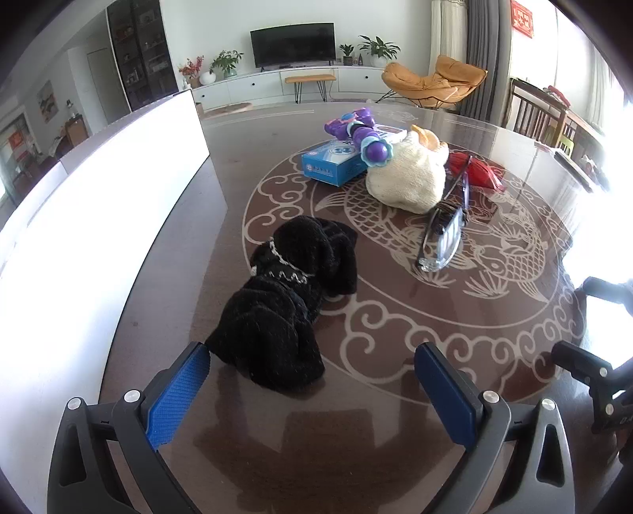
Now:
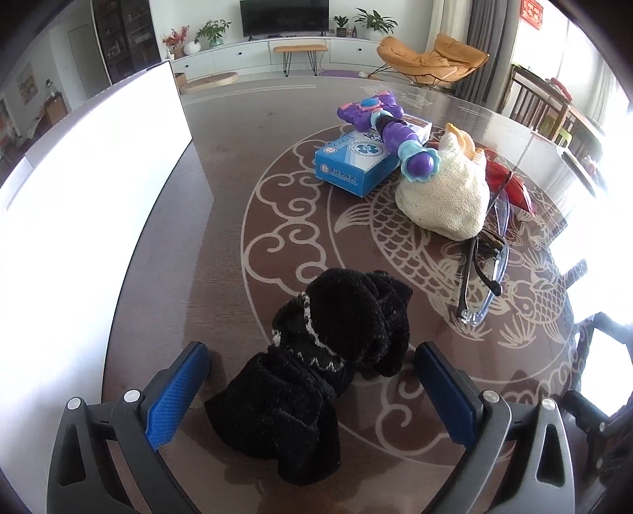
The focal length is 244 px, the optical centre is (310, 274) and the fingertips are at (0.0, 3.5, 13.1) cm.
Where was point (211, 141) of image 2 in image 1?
[224, 155]
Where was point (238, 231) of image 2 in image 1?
[242, 214]
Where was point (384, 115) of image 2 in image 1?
[356, 124]
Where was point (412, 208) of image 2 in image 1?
[376, 188]
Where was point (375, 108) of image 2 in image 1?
[350, 120]
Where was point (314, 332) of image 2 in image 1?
[278, 253]
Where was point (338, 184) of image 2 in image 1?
[320, 179]
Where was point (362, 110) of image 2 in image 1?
[341, 123]
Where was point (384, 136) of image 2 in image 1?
[353, 138]
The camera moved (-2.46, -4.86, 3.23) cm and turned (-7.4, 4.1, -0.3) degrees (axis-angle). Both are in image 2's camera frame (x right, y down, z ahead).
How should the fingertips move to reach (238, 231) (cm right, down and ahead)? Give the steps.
Match in image 1: (242, 214)
Lens distortion: small
Without the rotation = (242, 214) rotated by (7.4, -4.1, 0.3) degrees = (220, 177)
Parallax in y = 177 − 231 = -54 px
Pixels from centre = 177 − 274 = -97 px
Depth = (focal length × move down − pixels from centre × move ahead) ÷ parallax = (244 × (-4.86) − (-97) × 3.23) ÷ (-54) = (-1185.84 − (-313.31)) ÷ (-54) = -872.53 ÷ (-54) = 16.2 cm
Right of the camera ≈ -5.0 cm
Down from the camera ≈ -2.9 cm
Offset = (right, down, depth) − fingertips = (-5.0, -2.9, 16.2) − (0.0, 3.5, 13.1) = (-5.0, -6.4, 3.1) cm
Between the fingers? no
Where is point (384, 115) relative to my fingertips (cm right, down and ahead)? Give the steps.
Match in image 1: (356, 124)
Lens distortion: too large to triangulate
Depth ≈ 14.9 cm
Right of the camera ≈ 5.6 cm
Down from the camera ≈ -11.9 cm
Offset = (right, down, depth) − fingertips = (5.6, -11.9, 14.9) − (0.0, 3.5, 13.1) = (5.6, -15.4, 1.8) cm
Between the fingers? no
